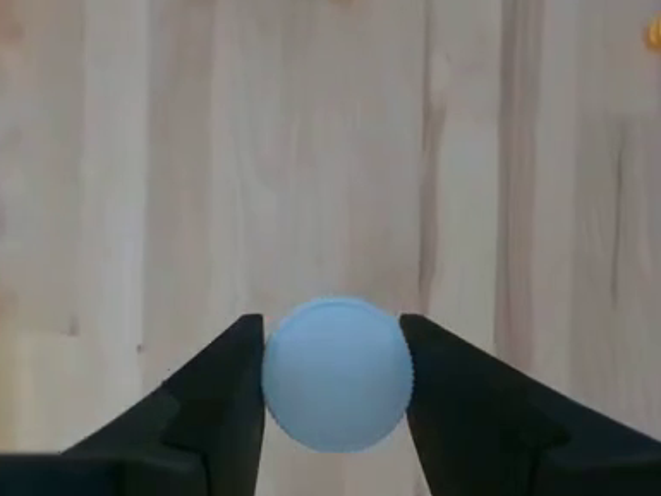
Prompt: Pixel (382, 170) further away than the white-capped medicine bottle at pixel (335, 373)?
A: No B: Yes
Response: B

Prompt: What's the depth of the wooden table at pixel (244, 136) in this frame?
A: 690mm B: 370mm
Response: B

Prompt: Does pixel (230, 380) lie farther from the camera than pixel (30, 120)?
A: No B: Yes
Response: A

Prompt: Tell me if pixel (141, 282) is nearer to the camera than 180mm.
A: Yes B: No
Response: B

Prompt: Depth to pixel (107, 399), please.
A: 203mm B: 377mm
Response: B

